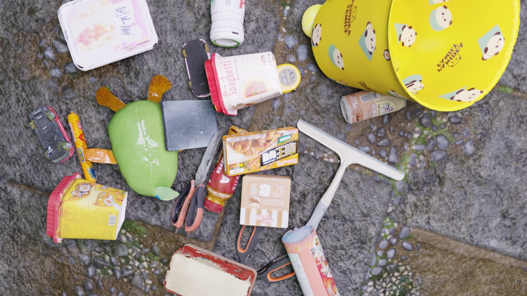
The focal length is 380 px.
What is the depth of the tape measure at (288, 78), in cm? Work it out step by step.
Edge pixels: (286, 63), (292, 91)
Actual size across the line of sight ~ 5.8 cm
Apparent size = sqrt((292 - 286)**2 + (91 - 63)**2) = 29 px
Depth = focal length * actual size / apparent size = 380 * 5.8 / 29 = 76.0 cm
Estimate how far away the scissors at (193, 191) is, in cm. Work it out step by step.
Edge pixels: (217, 132), (188, 237)
Actual size across the line of sight ~ 21.8 cm
Apparent size = sqrt((217 - 188)**2 + (237 - 132)**2) = 109 px
Depth = focal length * actual size / apparent size = 380 * 21.8 / 109 = 76.0 cm
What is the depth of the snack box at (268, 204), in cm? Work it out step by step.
Edge pixels: (265, 174), (265, 227)
Actual size across the line of sight ~ 10.5 cm
Apparent size = 227 - 174 = 53 px
Depth = focal length * actual size / apparent size = 380 * 10.5 / 53 = 75.3 cm
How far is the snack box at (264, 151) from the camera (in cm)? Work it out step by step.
Edge pixels: (223, 151), (298, 150)
Actual size across the line of sight ~ 14.6 cm
Apparent size = sqrt((298 - 223)**2 + (151 - 150)**2) = 75 px
Depth = focal length * actual size / apparent size = 380 * 14.6 / 75 = 74.0 cm
